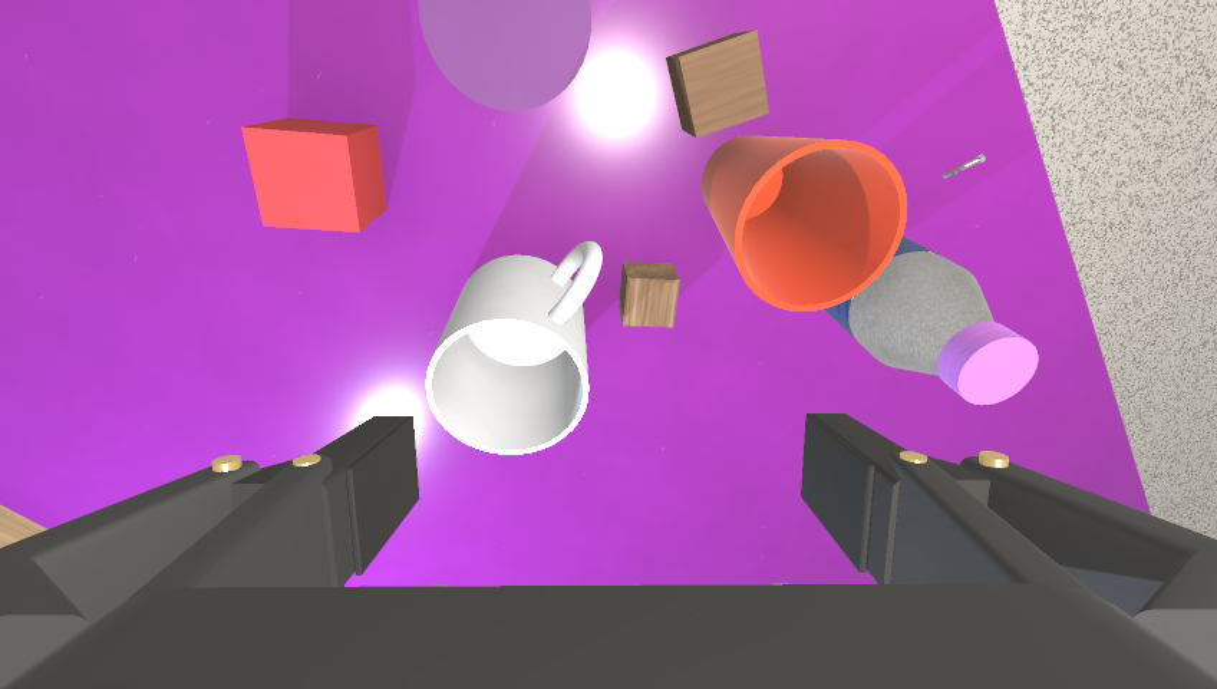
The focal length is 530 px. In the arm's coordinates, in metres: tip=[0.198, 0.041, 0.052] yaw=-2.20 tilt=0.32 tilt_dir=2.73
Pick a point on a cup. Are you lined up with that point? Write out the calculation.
Cup: at (805, 216)
Going straight down, the gripper lands at: (589, 273)
Error right in the image ≈ 0.119 m
Error up in the image ≈ 0.017 m
Image right, in the arm's axes = (cos(yaw), sin(yaw)) = (cos(-2.20), sin(-2.20)) = (-0.589, -0.808)
Image up, in the arm's axes = (-sin(yaw), cos(yaw)) = (0.808, -0.589)
Move = error right × image right + error up × image up = 0.119 × (-0.589, -0.808) + 0.017 × (0.808, -0.589) = (-0.056, -0.106) m
Goal = tip + move = (0.198, 0.041) + (-0.056, -0.106) = (0.142, -0.065) m
Distance to move = √((-0.056)² + (-0.106)²) = 0.120 m
Lined up (within 0.02 m)? 0.120 ≥ 0.02, so no
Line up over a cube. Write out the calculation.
Cube: at (316, 174)
Going straight down, the gripper lands at: (589, 273)
Error right in the image ≈ -0.129 m
Error up in the image ≈ 0.043 m
Image right, in the arm's axes = (cos(yaw), sin(yaw)) = (cos(-2.20), sin(-2.20)) = (-0.589, -0.808)
Image up, in the arm's axes = (-sin(yaw), cos(yaw)) = (0.808, -0.589)
Move = error right × image right + error up × image up = -0.129 × (-0.589, -0.808) + 0.043 × (0.808, -0.589) = (0.111, 0.079) m
Goal = tip + move = (0.198, 0.041) + (0.111, 0.079) = (0.309, 0.120) m
Distance to move = √(0.111² + 0.079²) = 0.136 m
Lined up to begin with (within 0.02 m)? 0.136 ≥ 0.02, so no
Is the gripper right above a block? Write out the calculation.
Block: at (647, 294)
Going straight down, the gripper lands at: (589, 273)
Error right in the image ≈ 0.036 m
Error up in the image ≈ -0.031 m
Image right, in the arm's axes = (cos(yaw), sin(yaw)) = (cos(-2.20), sin(-2.20)) = (-0.589, -0.808)
Image up, in the arm's axes = (-sin(yaw), cos(yaw)) = (0.808, -0.589)
Move = error right × image right + error up × image up = 0.036 × (-0.589, -0.808) + (-0.031) × (0.808, -0.589) = (-0.046, -0.011) m
Goal = tip + move = (0.198, 0.041) + (-0.046, -0.011) = (0.152, 0.030) m
Distance to move = √((-0.046)² + (-0.011)²) = 0.047 m
Lined up (within 0.02 m)? 0.047 ≥ 0.02, so no
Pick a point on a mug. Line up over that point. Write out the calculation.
Mug: at (515, 366)
Going straight down, the gripper lands at: (589, 273)
Error right in the image ≈ -0.049 m
Error up in the image ≈ -0.091 m
Image right, in the arm's axes = (cos(yaw), sin(yaw)) = (cos(-2.20), sin(-2.20)) = (-0.589, -0.808)
Image up, in the arm's axes = (-sin(yaw), cos(yaw)) = (0.808, -0.589)
Move = error right × image right + error up × image up = -0.049 × (-0.589, -0.808) + (-0.091) × (0.808, -0.589) = (-0.045, 0.093) m
Goal = tip + move = (0.198, 0.041) + (-0.045, 0.093) = (0.153, 0.134) m
Distance to move = √((-0.045)² + 0.093²) = 0.103 m
Lined up to begin with (within 0.02 m)? 0.103 ≥ 0.02, so no
